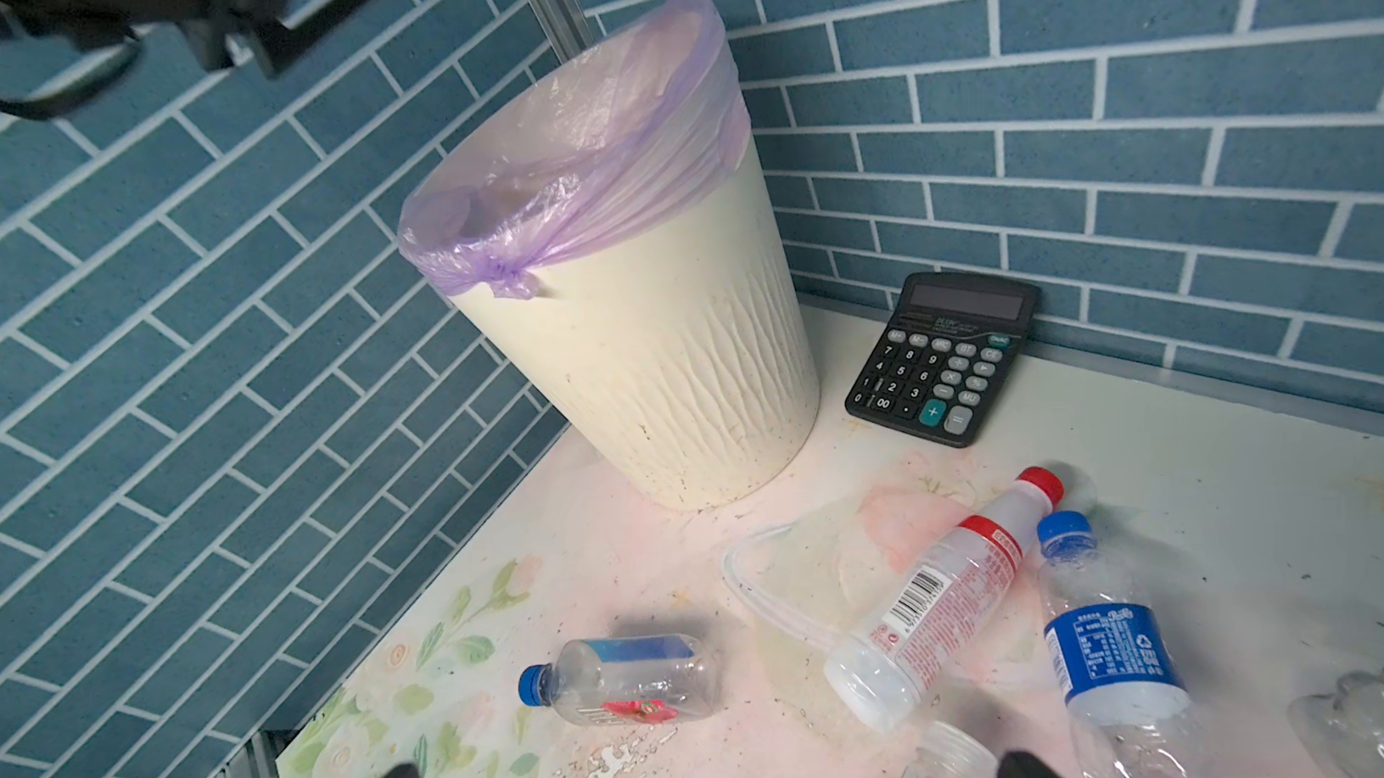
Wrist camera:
The range from the camera to the blue-labelled bottle seen at <1140, 737> is 11 inches.
Relative to the camera, the calculator sits at a depth of 20 inches.
Measured across, the calculator comes to 5 inches.
